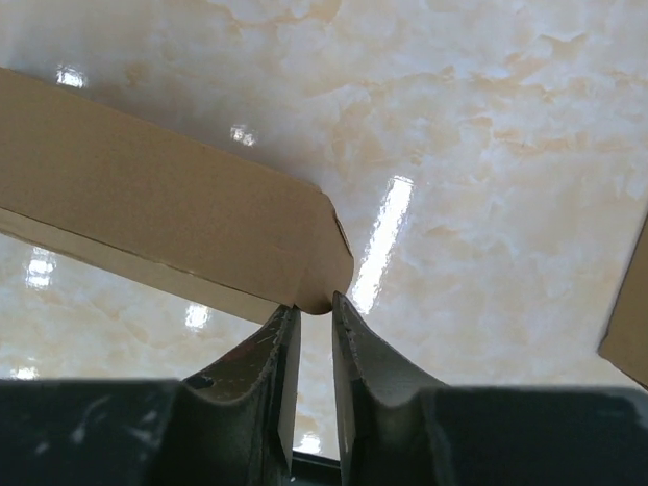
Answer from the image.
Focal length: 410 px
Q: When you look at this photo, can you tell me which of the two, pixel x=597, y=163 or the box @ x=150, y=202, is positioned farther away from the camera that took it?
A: pixel x=597, y=163
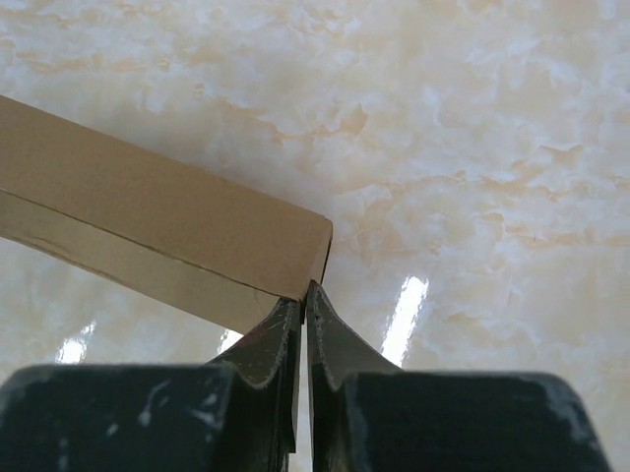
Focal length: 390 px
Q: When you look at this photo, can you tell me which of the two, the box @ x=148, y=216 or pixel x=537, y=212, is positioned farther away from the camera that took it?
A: pixel x=537, y=212
